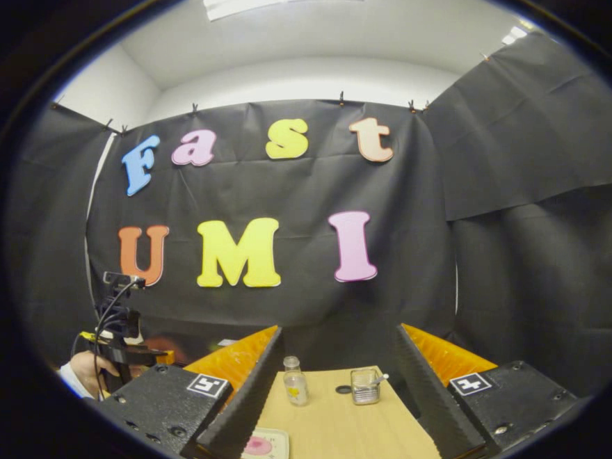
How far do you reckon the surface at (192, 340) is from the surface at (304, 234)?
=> About 69.2 cm.
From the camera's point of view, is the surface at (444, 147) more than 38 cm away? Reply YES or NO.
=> YES.
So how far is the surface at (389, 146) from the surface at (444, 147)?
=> About 27.9 cm.
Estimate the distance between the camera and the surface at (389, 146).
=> About 97.9 cm.
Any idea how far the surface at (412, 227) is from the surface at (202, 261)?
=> About 90.9 cm.
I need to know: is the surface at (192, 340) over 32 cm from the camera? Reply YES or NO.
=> YES.
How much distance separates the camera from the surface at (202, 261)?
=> About 86.6 cm.
